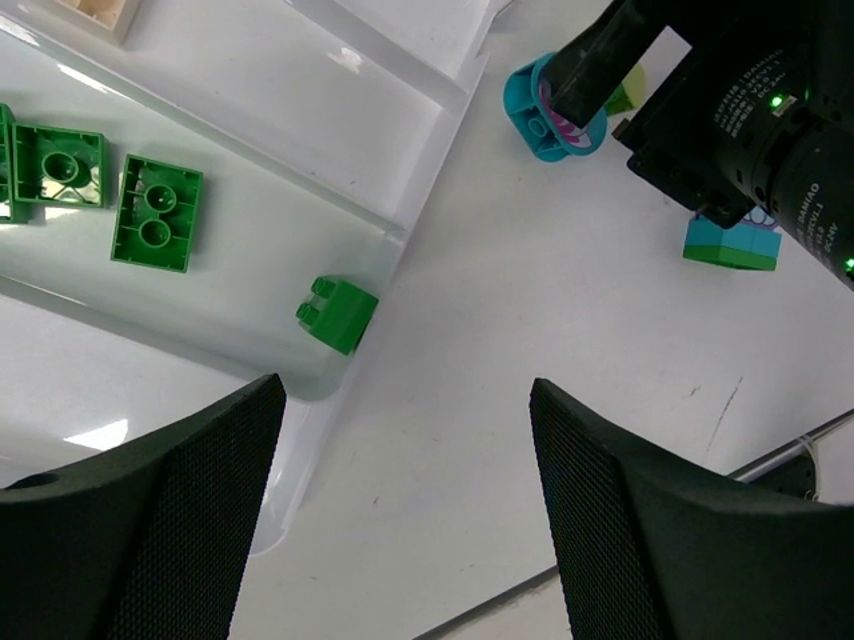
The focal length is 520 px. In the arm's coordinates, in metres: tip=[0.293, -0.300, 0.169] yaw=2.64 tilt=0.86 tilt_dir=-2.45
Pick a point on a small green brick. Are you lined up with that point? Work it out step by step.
Small green brick: at (336, 316)
Spot straight below the gripper: (320, 335)
Error right in the picture ≈ 0.008 m
Error up in the picture ≈ 0.009 m
Picture right, in the arm's axes = (cos(yaw), sin(yaw)) = (cos(2.64), sin(2.64)) = (-0.877, 0.481)
Picture up, in the arm's axes = (-sin(yaw), cos(yaw)) = (-0.481, -0.877)
Move = error right × picture right + error up × picture up = 0.008 × (-0.877, 0.481) + 0.009 × (-0.481, -0.877) = (-0.011, -0.004) m
New position = tip + move = (0.293, -0.300) + (-0.011, -0.004) = (0.282, -0.304) m
Length of the move = √((-0.011)² + (-0.004)²) = 0.012 m
Lined up (within 0.02 m)? 0.012 < 0.02, so yes
